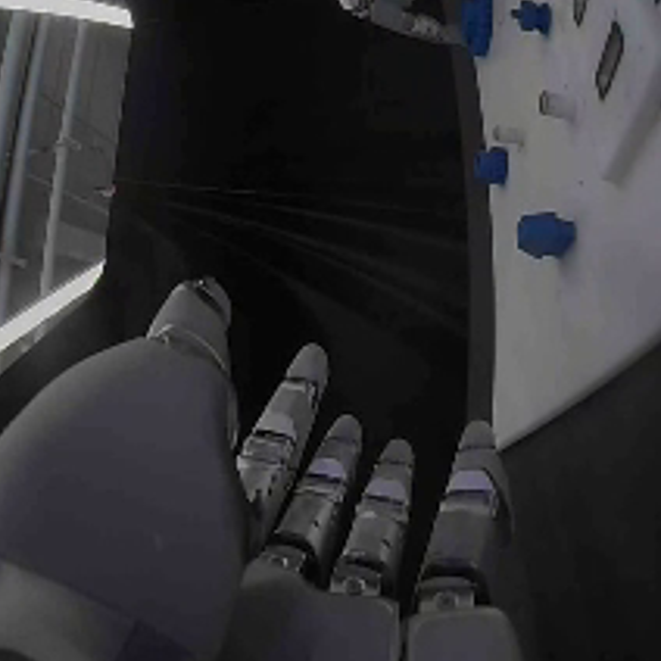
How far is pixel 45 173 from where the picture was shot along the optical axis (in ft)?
6.940

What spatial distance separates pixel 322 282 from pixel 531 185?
0.887 meters

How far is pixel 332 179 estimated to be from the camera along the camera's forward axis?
1.164 m

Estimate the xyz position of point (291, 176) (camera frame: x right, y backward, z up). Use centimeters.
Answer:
(-10.4, -120.7, 36.0)

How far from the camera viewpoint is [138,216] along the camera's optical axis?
134.2cm

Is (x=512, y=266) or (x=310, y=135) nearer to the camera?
(x=512, y=266)

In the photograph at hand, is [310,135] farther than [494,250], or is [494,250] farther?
[310,135]

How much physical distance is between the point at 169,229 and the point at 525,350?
126.6 cm

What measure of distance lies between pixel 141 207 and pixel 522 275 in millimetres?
1386

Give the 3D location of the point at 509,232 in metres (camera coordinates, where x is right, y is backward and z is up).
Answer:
(0.113, -0.256, 0.046)

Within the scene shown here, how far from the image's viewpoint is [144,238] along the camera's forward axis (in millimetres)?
1310

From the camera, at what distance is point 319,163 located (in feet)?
3.878

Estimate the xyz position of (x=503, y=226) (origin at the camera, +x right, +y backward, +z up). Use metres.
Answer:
(0.112, -0.264, 0.050)

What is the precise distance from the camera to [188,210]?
4.224ft

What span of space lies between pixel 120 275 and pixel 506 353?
4.435ft

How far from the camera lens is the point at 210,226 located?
4.106ft

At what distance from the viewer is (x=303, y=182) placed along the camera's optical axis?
3.909 feet

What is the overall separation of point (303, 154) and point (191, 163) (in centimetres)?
40.9

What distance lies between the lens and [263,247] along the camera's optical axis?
118.3 cm

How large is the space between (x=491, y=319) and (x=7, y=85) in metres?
2.461
